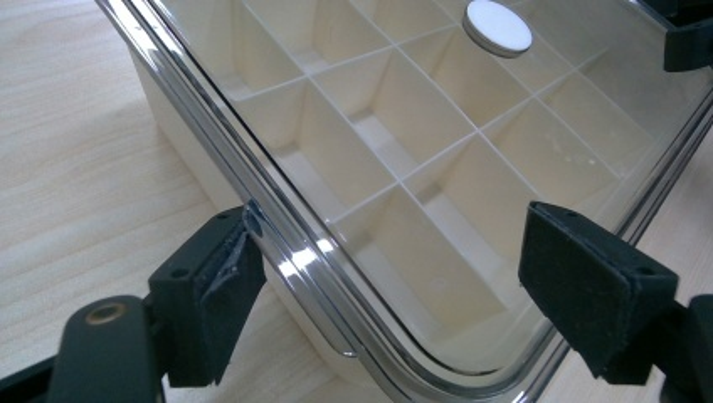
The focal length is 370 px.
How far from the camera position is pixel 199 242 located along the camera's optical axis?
7.6 centimetres

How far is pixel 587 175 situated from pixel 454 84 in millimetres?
96

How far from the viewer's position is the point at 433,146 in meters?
0.202

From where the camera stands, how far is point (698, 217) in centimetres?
28.5

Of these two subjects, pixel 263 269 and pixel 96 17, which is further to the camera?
pixel 96 17

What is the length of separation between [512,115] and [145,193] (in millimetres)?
190

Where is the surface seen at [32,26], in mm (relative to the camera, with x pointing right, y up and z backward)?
(-169, 92, -190)

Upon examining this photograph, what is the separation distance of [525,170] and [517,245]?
6.1cm

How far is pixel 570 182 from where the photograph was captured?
21.2 centimetres

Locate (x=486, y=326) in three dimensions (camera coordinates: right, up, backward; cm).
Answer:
(4.7, -4.5, -13.0)

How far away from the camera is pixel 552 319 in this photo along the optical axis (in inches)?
3.33

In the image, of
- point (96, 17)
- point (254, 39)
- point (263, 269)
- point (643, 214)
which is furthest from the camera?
point (96, 17)

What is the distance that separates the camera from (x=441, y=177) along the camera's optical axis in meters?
0.205

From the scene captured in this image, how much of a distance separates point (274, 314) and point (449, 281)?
0.076 meters

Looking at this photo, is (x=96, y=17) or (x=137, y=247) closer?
(x=137, y=247)

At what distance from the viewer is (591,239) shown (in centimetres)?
7.6

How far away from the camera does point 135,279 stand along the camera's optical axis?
148mm

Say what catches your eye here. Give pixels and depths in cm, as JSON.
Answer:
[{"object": "knob", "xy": [496, 26], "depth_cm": 17.0}]
